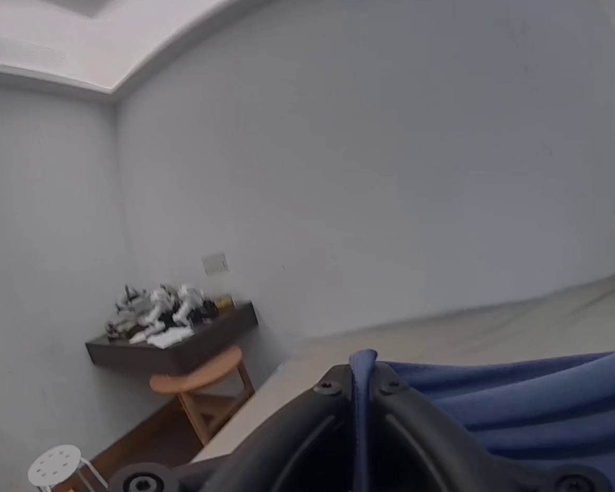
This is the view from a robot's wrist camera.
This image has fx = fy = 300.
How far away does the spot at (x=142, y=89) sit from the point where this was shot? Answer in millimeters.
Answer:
1799 mm or so.
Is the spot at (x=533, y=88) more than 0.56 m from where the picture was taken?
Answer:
Yes
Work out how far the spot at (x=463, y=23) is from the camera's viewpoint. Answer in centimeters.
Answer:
Roughly 100.6 cm from the viewpoint.
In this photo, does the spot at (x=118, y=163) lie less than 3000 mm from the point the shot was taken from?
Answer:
Yes
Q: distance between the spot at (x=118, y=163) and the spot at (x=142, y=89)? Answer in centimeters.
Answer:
Straight line: 57.3 cm.
